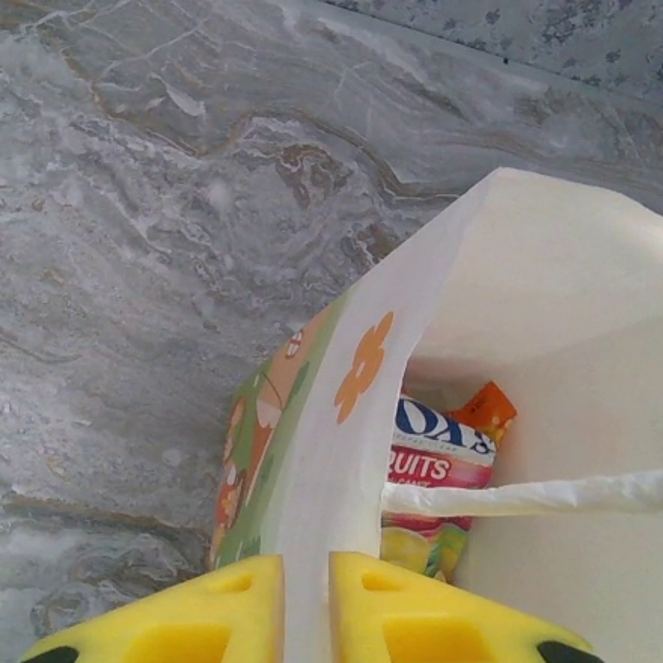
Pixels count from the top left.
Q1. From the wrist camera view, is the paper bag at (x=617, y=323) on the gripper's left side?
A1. no

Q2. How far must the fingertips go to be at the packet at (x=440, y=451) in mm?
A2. 198

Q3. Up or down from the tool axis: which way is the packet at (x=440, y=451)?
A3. down

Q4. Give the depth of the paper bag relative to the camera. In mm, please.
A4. 226

